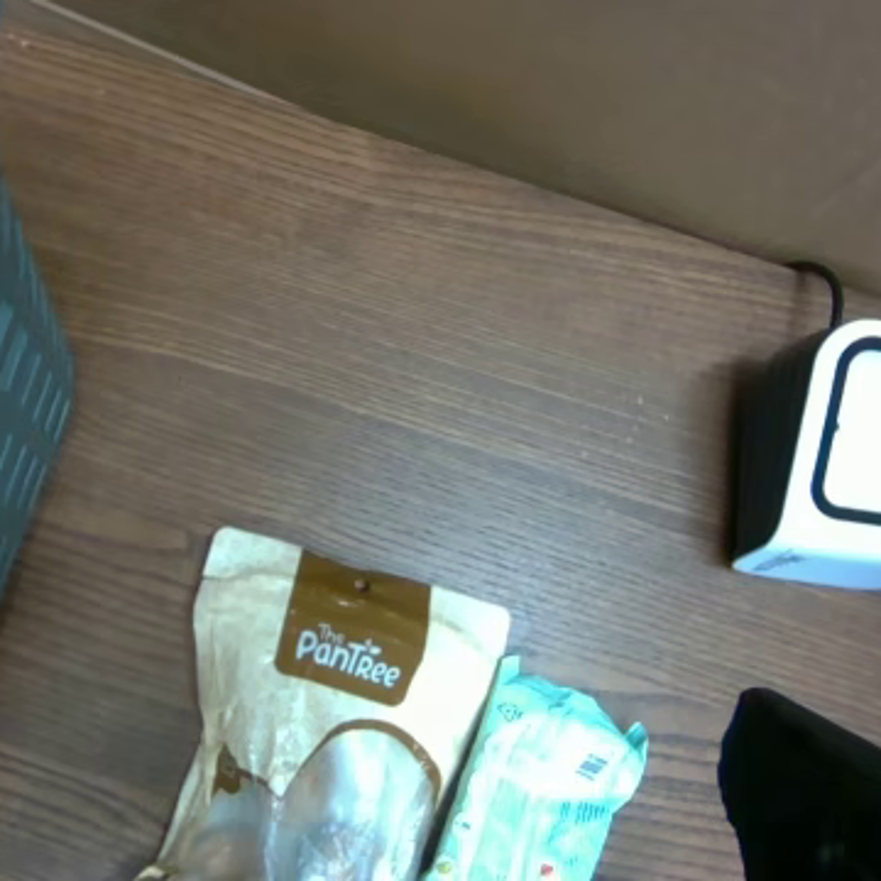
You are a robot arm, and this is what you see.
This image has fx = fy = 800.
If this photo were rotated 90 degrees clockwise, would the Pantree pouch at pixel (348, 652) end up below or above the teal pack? Above
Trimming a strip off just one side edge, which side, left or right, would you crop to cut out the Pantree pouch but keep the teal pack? Left
